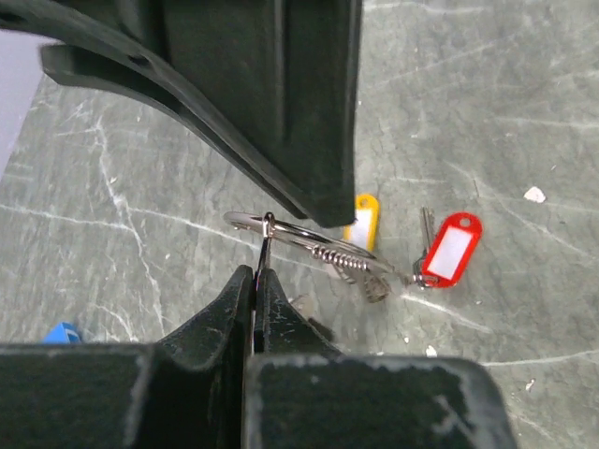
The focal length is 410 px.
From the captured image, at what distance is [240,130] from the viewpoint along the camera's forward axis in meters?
0.119

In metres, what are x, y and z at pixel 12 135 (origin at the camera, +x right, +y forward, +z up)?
(-0.429, 0.575, 0.134)

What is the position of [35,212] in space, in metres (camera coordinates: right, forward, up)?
(-0.324, 0.473, 0.014)

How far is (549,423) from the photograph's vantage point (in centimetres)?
19.2

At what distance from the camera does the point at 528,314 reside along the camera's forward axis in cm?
21.3

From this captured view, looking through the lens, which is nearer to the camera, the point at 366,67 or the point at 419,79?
the point at 419,79

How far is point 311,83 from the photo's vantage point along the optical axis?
12.1 centimetres

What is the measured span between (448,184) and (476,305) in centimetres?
7.6

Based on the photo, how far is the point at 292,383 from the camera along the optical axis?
0.106 ft

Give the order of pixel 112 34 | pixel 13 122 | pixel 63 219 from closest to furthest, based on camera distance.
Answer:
pixel 112 34
pixel 63 219
pixel 13 122

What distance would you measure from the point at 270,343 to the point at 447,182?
0.210 m

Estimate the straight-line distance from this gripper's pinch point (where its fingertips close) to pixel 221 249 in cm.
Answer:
17.8

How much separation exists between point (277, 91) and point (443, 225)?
0.530ft

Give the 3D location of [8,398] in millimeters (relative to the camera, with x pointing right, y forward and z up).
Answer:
(-23, 30, -14)

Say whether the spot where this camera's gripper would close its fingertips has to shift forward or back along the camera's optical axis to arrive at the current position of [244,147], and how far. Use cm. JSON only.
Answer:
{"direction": "back", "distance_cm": 2.7}

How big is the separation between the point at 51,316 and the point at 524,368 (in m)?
0.400

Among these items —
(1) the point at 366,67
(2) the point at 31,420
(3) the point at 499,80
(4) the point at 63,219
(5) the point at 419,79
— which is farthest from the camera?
(4) the point at 63,219

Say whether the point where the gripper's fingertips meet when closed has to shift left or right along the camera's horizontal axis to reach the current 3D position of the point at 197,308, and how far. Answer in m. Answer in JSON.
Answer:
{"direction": "left", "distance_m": 0.064}

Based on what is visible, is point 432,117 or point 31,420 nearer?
point 31,420

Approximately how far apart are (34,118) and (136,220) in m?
0.346

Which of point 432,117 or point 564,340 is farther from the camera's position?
point 432,117

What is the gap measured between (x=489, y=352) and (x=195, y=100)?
0.192m

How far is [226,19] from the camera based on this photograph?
0.111m

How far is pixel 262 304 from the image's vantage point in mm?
104

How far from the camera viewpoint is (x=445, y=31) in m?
0.304

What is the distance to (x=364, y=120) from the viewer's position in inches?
12.03

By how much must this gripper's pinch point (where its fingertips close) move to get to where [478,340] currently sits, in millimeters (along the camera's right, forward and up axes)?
(110, 70, -43)
